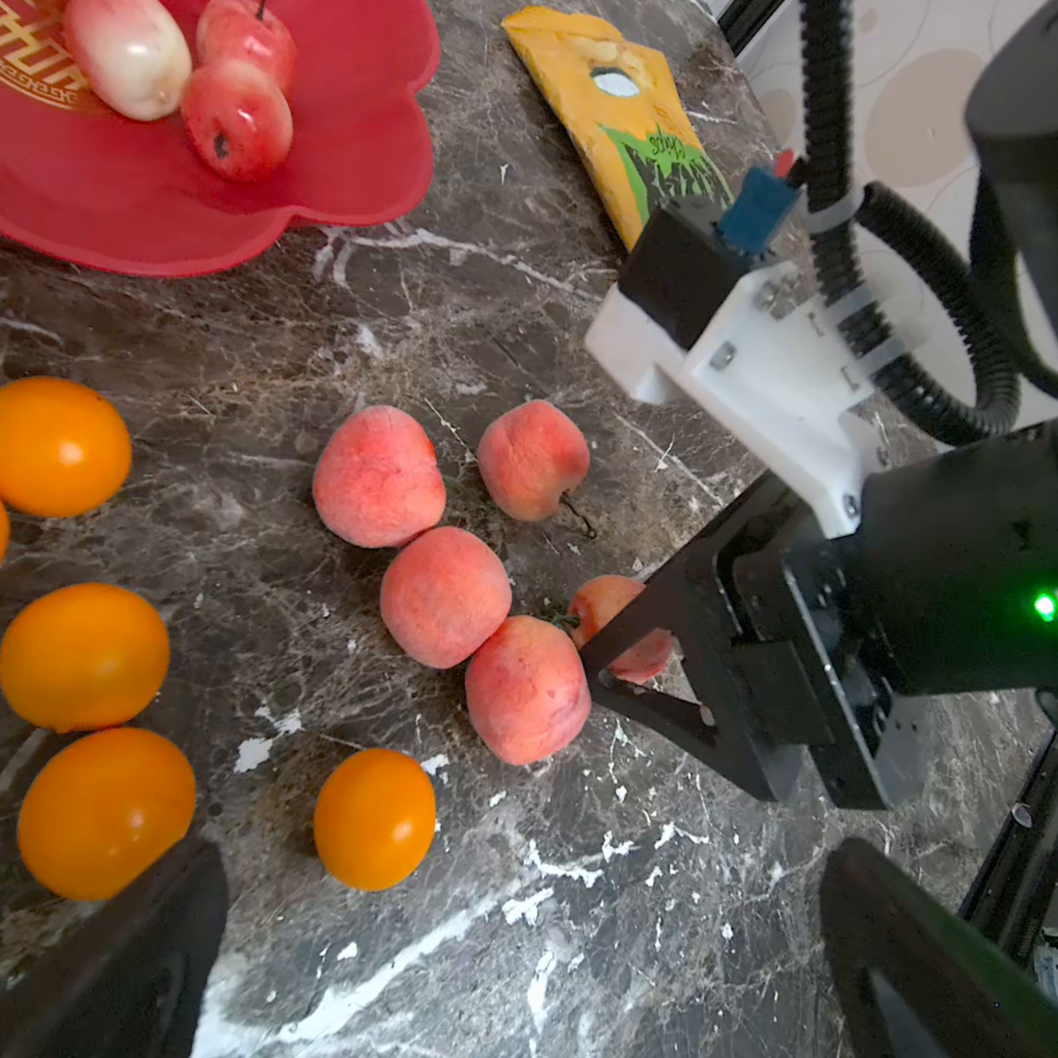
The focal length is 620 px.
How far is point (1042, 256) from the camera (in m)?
0.096
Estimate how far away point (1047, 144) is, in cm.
8.7
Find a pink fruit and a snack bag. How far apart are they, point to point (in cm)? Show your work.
Pink fruit: pixel (525, 668), depth: about 18.8 cm
Snack bag: pixel (604, 81), depth: about 39.0 cm
Offset across the image: about 30.9 cm
Depth offset = 39.0 - 18.8 = 20.2 cm
Total distance = sqrt(offset across the image^2 + depth offset^2) = sqrt(30.9^2 + 20.2^2) = 36.9 cm
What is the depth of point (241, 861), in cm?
16.4
